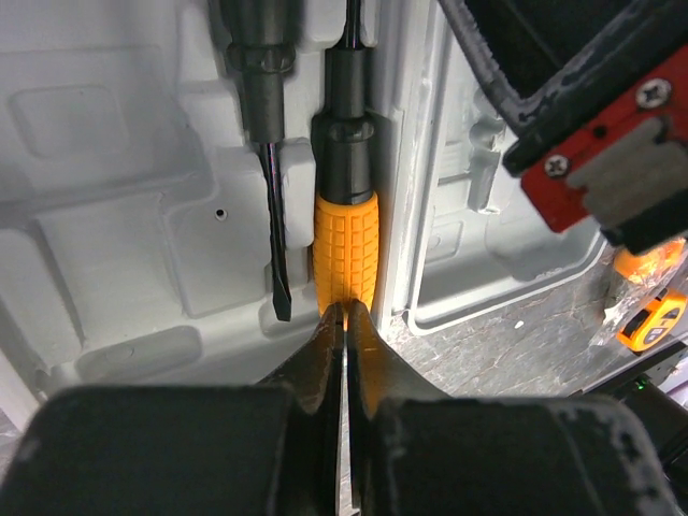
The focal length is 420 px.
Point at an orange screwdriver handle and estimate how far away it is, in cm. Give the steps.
Location: (347, 230)
Edges: (313, 253), (377, 253)
Span in the image = 377 − 313 = 64 px
Real span ≈ 2.1 cm
Distance from the camera = focal length × real span ÷ span in the image = 420 × 2.1 ÷ 64 = 13.8 cm
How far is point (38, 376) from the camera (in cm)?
11.9
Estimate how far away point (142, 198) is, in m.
0.107
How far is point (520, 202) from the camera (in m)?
0.193
